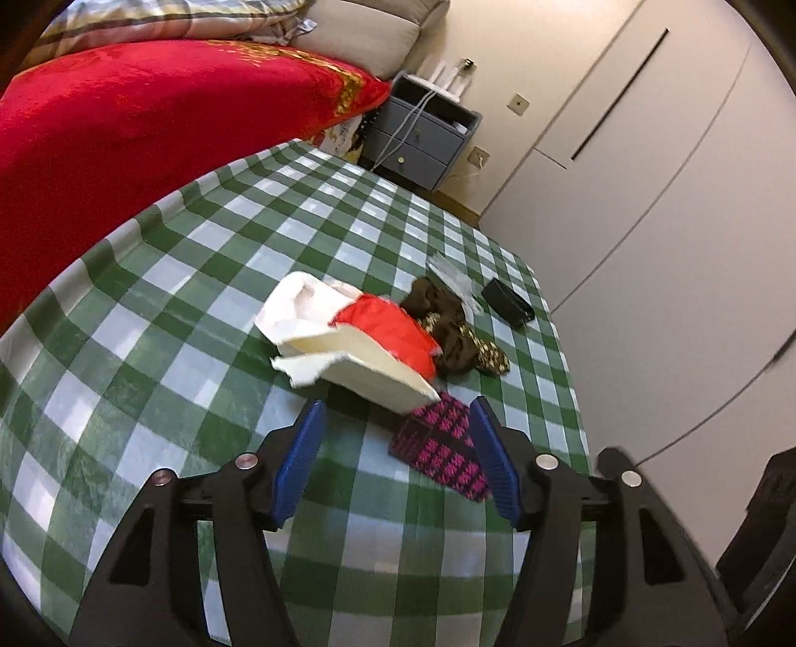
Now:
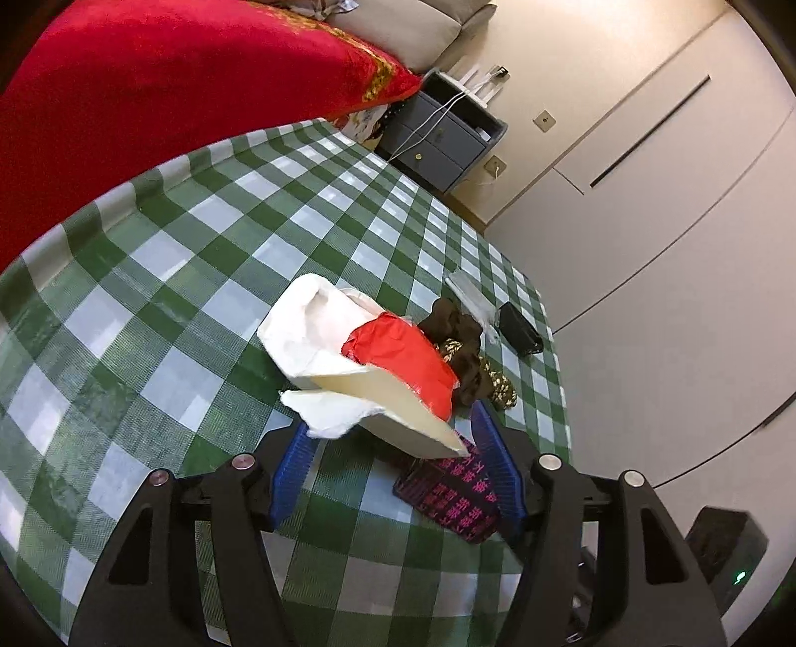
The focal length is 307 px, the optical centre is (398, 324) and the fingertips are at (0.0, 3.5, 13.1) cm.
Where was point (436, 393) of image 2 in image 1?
[414, 355]
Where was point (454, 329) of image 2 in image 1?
[433, 304]
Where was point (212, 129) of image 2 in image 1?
[197, 164]
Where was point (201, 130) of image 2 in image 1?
[187, 167]
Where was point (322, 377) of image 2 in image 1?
[302, 339]
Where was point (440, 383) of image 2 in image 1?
[418, 348]
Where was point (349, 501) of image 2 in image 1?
[347, 462]
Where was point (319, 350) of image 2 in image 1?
[300, 320]
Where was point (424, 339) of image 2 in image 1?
[404, 314]
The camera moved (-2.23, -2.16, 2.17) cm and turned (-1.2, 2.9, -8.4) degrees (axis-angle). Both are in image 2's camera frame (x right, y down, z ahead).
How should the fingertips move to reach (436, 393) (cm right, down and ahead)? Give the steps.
Same point in image 1: (414, 355)
Lens distortion: small
Corrected for the turn = (414, 355) rotated by (1.2, -2.9, 8.4) degrees = (394, 349)
Parallax in y = 349 - 393 = -44 px
Pixels from centre = 349 - 324 = 25 px
Depth = (focal length * move down - pixels from centre * move ahead) / parallax = (307 * (-2.16) - 25 * 2.17) / (-44) = (-663.12 - 54.25) / (-44) = -717.37 / (-44) = 16.3 cm
Right of the camera = (x - centre x) * depth / focal length = (436 - 398) * 16.3 / 307 = 2.0 cm
Down from the camera = (y - centre y) * depth / focal length = (393 - 324) * 16.3 / 307 = 3.7 cm
From the fingertips = (right, down, depth) - fingertips = (2.0, 3.7, 16.3) - (0.0, 3.5, 13.1) = (2.0, 0.2, 3.2) cm
Is that point where the fingertips would close? no
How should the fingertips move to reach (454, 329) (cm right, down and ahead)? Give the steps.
Same point in image 1: (433, 304)
Lens distortion: small
Corrected for the turn = (433, 304) rotated by (1.2, -2.9, 8.4) degrees = (420, 302)
Parallax in x = 420 - 454 = -34 px
Pixels from centre = 420 - 398 = 22 px
Depth = (focal length * move right - pixels from centre * move ahead) / parallax = (307 * (-2.23) - 22 * 2.17) / (-34) = (-684.61 - 47.74) / (-34) = -732.35 / (-34) = 21.5 cm
Right of the camera = (x - centre x) * depth / focal length = (454 - 398) * 21.5 / 307 = 3.9 cm
Down from the camera = (y - centre y) * depth / focal length = (329 - 324) * 21.5 / 307 = 0.4 cm
From the fingertips = (right, down, depth) - fingertips = (3.9, 0.4, 21.5) - (0.0, 3.5, 13.1) = (3.9, -3.1, 8.4) cm
Is that point where the fingertips would close? no
